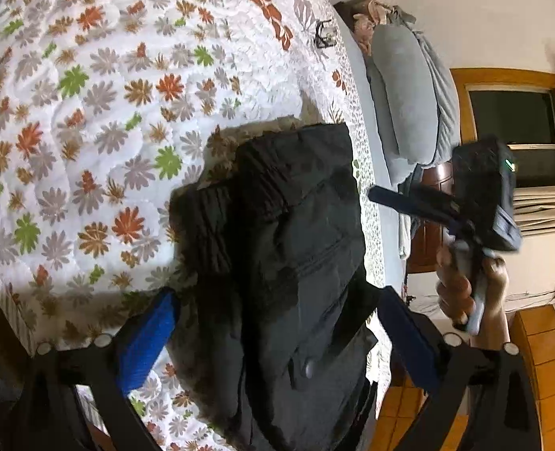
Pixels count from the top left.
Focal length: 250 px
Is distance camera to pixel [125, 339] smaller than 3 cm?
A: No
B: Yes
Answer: A
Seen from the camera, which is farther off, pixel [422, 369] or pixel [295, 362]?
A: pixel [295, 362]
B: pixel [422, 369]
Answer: A
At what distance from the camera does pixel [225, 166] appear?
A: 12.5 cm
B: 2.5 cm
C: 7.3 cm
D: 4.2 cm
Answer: A
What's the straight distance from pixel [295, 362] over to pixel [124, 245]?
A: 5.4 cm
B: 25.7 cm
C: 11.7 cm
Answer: C
